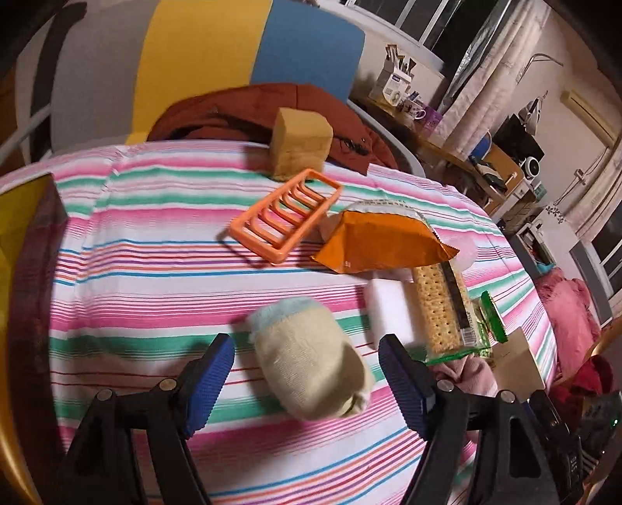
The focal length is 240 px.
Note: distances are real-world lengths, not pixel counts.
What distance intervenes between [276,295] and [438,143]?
3.427 feet

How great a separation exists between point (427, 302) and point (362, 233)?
7.7 centimetres

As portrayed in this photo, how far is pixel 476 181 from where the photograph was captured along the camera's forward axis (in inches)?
49.26

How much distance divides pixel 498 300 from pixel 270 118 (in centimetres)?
44.8

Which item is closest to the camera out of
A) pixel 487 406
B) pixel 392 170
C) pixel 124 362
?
pixel 487 406

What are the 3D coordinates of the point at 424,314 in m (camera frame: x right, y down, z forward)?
(0.095, 0.035, 0.173)

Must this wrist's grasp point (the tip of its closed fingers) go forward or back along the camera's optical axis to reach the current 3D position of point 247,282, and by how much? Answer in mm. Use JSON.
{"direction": "forward", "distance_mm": 37}

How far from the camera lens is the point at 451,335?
15.5 cm

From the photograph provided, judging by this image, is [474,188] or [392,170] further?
[474,188]

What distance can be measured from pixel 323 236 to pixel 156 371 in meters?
0.171

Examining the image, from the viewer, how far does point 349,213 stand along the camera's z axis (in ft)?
0.591

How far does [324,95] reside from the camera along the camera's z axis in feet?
1.032

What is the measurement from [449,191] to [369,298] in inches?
17.51

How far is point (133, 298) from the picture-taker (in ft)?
0.414

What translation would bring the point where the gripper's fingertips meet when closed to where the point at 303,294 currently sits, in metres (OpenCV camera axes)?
(-0.001, -0.018, 0.049)

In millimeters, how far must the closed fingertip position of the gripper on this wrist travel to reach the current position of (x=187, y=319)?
74

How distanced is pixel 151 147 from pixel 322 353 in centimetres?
29.3

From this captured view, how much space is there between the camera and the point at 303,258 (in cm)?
20.0

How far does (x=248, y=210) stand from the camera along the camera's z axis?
0.582 ft

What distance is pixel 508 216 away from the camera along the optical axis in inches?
68.75

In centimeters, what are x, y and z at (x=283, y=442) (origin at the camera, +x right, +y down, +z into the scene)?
(-1.3, 9.8, 11.2)

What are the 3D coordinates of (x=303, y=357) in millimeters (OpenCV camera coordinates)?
(-1, 41, 109)

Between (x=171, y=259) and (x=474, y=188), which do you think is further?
(x=474, y=188)

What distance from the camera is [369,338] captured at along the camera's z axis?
0.177m

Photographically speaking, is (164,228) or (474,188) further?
(474,188)

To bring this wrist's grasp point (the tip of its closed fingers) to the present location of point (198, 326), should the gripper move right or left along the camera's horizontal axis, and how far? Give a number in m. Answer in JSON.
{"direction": "left", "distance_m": 0.067}

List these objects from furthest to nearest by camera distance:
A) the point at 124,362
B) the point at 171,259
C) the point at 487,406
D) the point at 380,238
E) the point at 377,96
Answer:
the point at 377,96 → the point at 380,238 → the point at 171,259 → the point at 124,362 → the point at 487,406
